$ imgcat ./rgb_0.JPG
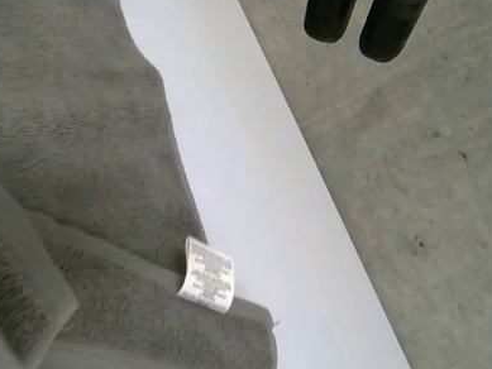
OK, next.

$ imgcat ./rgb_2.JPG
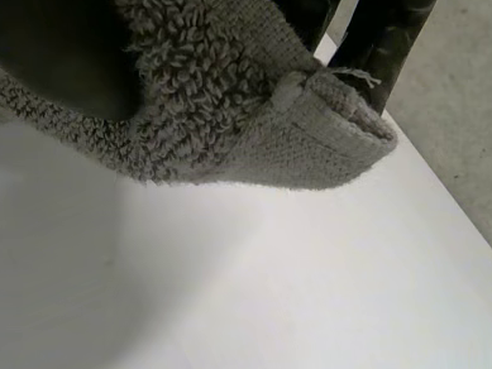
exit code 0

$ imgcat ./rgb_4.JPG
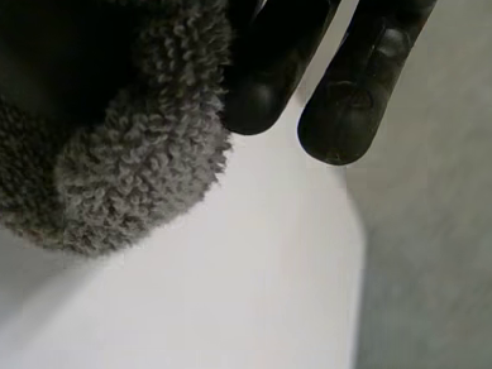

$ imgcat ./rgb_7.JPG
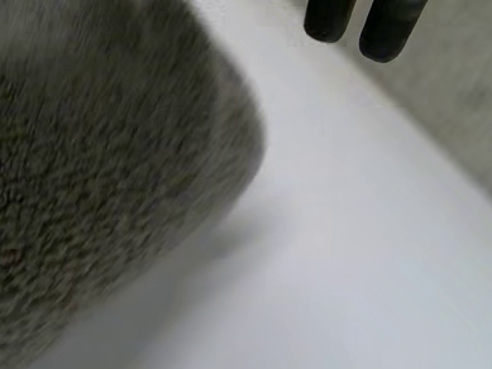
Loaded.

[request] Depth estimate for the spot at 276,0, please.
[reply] 65.6 cm.
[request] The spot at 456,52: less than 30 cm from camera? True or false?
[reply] False.
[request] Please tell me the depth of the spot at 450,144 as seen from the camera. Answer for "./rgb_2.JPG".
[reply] 65.7 cm.
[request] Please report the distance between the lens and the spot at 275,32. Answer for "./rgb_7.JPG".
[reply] 57.7 cm.
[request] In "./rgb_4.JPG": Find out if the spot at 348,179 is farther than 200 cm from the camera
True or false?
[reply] False.
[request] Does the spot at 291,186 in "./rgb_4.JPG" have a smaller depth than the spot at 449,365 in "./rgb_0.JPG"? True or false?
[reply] True.
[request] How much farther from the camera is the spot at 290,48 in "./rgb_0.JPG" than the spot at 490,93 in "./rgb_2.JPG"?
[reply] 11.0 cm.
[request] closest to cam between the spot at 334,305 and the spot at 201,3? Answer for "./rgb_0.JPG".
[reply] The spot at 334,305.
